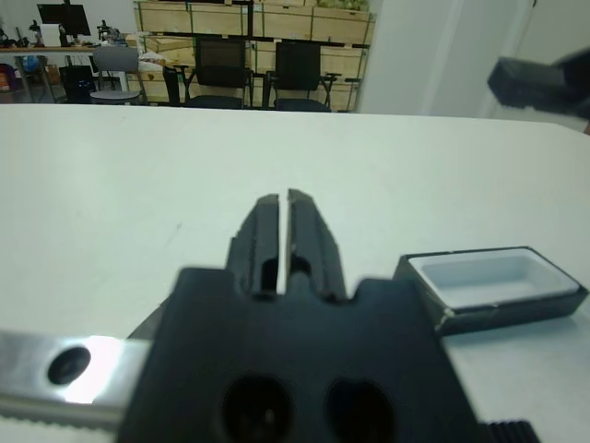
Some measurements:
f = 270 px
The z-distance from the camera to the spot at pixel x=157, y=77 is 228 centimetres.
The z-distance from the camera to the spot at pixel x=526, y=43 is 205 centimetres.
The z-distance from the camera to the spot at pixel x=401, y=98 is 241 centimetres.
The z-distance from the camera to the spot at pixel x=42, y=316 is 15 centimetres.
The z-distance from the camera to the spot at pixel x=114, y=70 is 228 centimetres.
